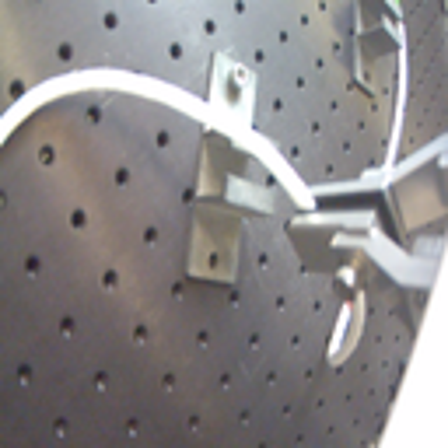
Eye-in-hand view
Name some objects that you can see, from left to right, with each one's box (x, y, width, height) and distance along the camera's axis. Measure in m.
metal bracket: [186, 52, 87, 232], 0.155 m
metal bracket: [354, 0, 48, 98], 0.245 m

